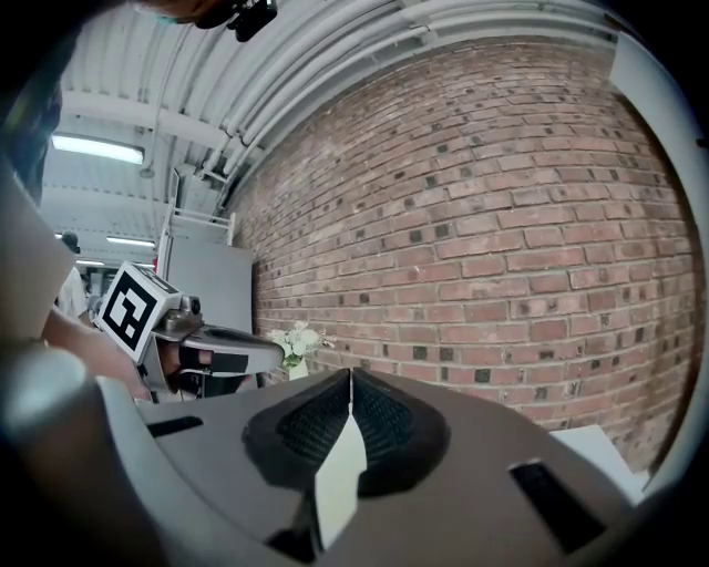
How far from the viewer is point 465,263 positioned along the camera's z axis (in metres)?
0.394

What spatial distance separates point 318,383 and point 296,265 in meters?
0.772

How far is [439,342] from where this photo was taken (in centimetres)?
42.1

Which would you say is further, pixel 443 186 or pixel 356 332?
pixel 356 332

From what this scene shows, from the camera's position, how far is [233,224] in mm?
1275

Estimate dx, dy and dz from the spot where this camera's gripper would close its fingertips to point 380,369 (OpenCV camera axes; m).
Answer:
(0.095, 0.227, 0.407)

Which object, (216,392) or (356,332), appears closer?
(216,392)

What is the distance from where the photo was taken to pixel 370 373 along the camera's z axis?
0.326ft

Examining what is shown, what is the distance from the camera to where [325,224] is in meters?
0.696

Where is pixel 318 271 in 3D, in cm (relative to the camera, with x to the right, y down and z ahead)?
(-15.0, -5.4, 70.1)

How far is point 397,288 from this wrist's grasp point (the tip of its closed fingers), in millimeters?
423

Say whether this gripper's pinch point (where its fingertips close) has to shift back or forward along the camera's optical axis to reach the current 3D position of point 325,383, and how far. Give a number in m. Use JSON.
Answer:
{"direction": "back", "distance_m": 0.022}

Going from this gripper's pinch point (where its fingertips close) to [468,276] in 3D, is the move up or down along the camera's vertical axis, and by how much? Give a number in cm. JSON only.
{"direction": "up", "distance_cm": 7.5}

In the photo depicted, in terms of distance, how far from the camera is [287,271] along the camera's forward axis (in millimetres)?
833

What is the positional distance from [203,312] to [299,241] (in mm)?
636

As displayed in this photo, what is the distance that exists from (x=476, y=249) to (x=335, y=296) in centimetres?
49.5

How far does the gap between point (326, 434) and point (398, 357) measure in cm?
46.2

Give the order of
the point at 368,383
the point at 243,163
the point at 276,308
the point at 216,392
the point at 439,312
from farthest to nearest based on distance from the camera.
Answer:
the point at 243,163 > the point at 276,308 > the point at 439,312 > the point at 216,392 > the point at 368,383

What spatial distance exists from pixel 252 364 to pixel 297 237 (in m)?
0.755

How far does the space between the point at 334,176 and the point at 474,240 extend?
0.638m

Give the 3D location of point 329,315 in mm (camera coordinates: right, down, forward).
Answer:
(-96, 121, 652)

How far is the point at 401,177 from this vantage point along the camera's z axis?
19.90 inches

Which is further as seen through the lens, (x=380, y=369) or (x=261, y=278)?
(x=261, y=278)

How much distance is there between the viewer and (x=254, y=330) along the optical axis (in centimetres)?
104.6

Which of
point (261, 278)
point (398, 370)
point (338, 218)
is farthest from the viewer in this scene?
point (261, 278)

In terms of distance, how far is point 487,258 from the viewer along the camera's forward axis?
362 mm

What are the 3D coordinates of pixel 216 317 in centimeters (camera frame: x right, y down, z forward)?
(-74.4, 17.8, 75.1)
